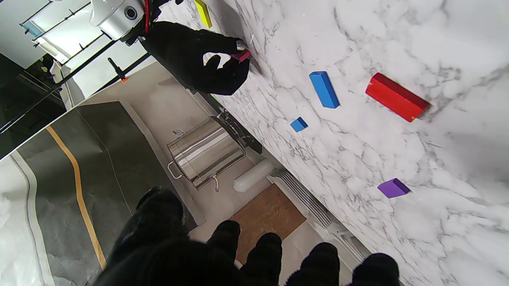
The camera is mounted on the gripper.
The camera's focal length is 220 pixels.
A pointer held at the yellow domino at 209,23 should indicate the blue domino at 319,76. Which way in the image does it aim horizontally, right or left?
right

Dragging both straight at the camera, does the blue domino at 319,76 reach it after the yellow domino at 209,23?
no

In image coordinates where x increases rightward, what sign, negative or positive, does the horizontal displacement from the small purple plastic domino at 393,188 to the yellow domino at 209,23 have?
negative

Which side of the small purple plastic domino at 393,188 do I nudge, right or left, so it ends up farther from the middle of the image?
left

